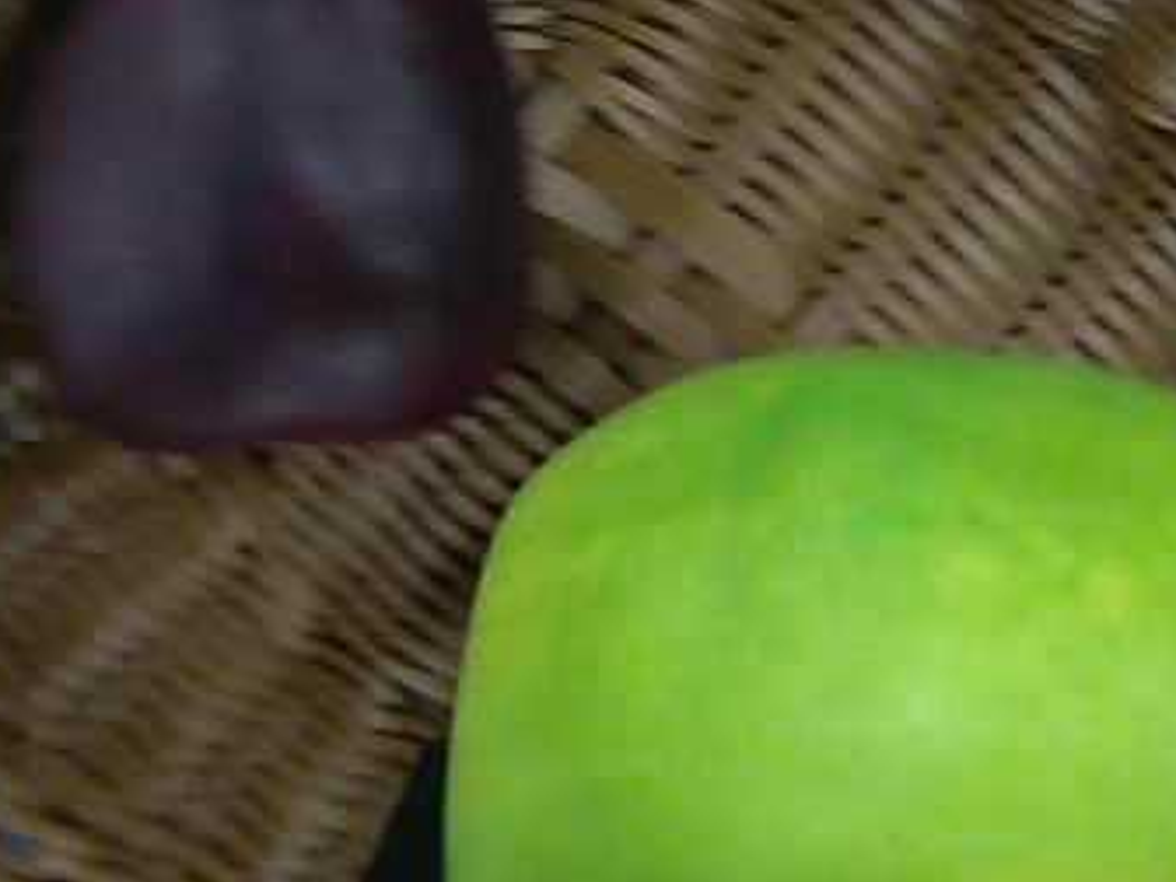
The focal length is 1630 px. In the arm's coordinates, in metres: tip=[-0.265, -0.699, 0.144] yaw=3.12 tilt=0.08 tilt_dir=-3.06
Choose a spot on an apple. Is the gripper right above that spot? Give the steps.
Apple: at (915, 715)
Spot straight below the gripper: (865, 803)
Gap right in the image ≈ 0.000 m
Gap up in the image ≈ 0.023 m
Image right, in the arm's axes = (cos(yaw), sin(yaw)) = (cos(3.12), sin(3.12)) = (-1.000, 0.022)
Image up, in the arm's axes = (-sin(yaw), cos(yaw)) = (-0.022, -1.000)
Move = gap right · image right + gap up · image up = 0.000 · (-1.000, 0.022) + 0.023 · (-0.022, -1.000) = (-0.001, -0.023) m
Goal = tip + move = (-0.265, -0.699) + (-0.001, -0.023) = (-0.266, -0.722) m
Length of the move = √((-0.001)² + (-0.023)²) = 0.023 m
Lined up (within 0.02 m)? 0.023 ≥ 0.02, so no
